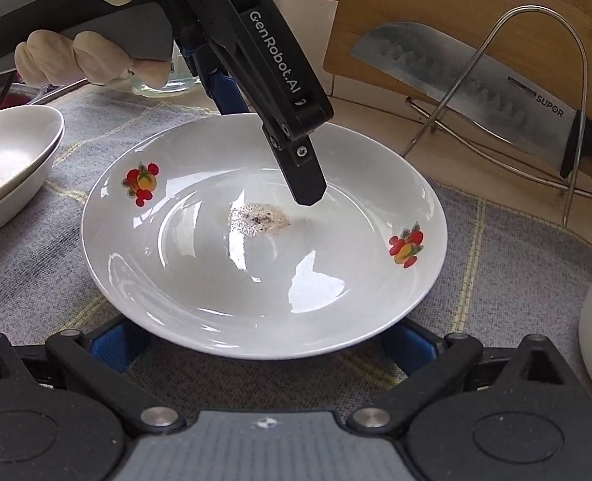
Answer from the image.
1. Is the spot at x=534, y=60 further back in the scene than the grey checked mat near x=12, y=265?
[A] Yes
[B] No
[A]
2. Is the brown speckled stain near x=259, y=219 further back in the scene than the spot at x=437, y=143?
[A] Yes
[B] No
[B]
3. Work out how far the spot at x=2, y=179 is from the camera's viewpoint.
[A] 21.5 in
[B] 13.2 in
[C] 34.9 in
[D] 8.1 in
[D]
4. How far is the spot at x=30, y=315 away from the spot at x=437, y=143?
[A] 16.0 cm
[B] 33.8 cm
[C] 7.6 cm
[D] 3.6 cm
[B]
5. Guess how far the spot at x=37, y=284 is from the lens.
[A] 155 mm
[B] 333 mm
[A]
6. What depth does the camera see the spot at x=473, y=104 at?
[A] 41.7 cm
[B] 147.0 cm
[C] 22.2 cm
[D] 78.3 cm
[C]
